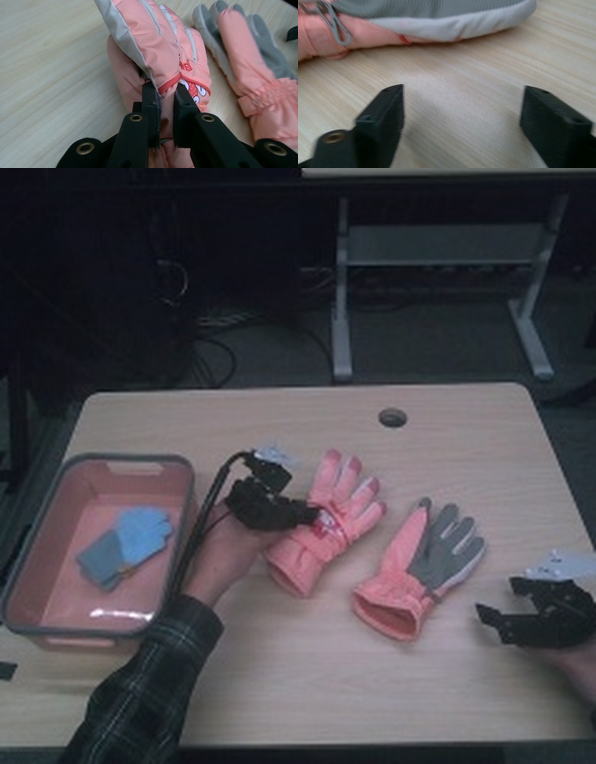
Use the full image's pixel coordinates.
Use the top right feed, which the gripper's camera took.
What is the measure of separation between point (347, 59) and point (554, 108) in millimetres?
129

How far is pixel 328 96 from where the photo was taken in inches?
4.78

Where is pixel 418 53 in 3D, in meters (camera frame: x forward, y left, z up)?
(0.137, 0.020, 0.022)

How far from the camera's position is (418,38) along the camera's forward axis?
0.411ft

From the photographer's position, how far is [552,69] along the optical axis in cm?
12.8

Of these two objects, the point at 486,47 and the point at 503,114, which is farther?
the point at 486,47

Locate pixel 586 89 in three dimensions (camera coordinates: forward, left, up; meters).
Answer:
(0.120, -0.086, -0.003)

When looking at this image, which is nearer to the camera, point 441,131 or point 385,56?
point 441,131

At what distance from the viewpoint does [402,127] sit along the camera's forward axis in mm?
103

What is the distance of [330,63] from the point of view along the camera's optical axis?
134 millimetres

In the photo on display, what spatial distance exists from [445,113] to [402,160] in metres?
0.035

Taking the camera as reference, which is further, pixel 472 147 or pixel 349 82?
pixel 349 82

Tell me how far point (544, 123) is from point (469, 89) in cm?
5.5

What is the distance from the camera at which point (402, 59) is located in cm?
13.5

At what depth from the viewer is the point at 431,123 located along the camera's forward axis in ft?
0.366

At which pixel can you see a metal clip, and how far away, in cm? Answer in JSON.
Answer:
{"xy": [328, 18], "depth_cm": 11.1}

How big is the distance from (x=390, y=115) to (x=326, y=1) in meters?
0.086

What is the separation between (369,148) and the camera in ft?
0.209
